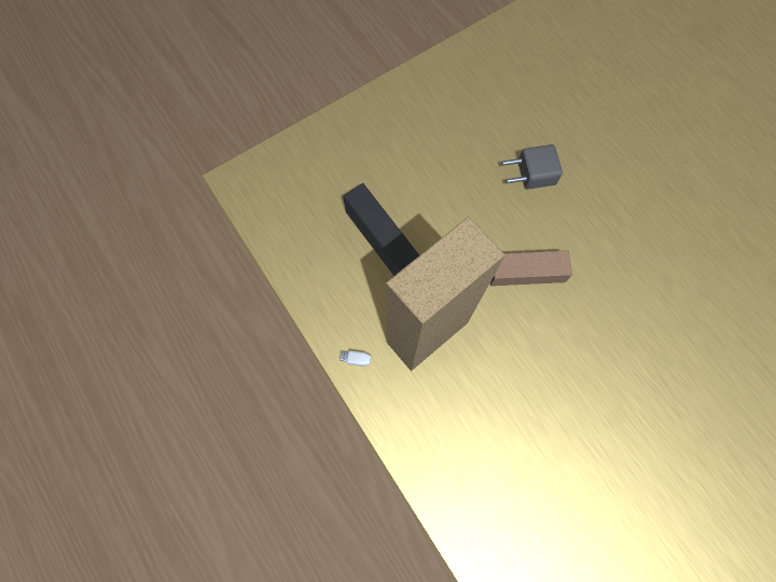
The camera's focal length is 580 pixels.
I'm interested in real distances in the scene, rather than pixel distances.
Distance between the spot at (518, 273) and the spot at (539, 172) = 9.9 centimetres
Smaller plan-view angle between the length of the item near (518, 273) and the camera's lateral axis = 3 deg
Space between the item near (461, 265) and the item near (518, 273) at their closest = 3.9 centimetres
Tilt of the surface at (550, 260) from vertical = 90 deg
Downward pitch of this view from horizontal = 73 deg
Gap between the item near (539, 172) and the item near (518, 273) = 7.0 centimetres
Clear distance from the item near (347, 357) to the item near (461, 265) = 1.8 centimetres
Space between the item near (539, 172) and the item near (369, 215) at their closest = 11.5 centimetres
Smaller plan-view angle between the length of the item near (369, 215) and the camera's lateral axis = 54 deg
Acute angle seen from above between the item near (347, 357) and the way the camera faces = 82 deg
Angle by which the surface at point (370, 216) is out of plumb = 90 deg
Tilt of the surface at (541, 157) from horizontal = 0 deg
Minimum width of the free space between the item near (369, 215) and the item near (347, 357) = 6.3 centimetres
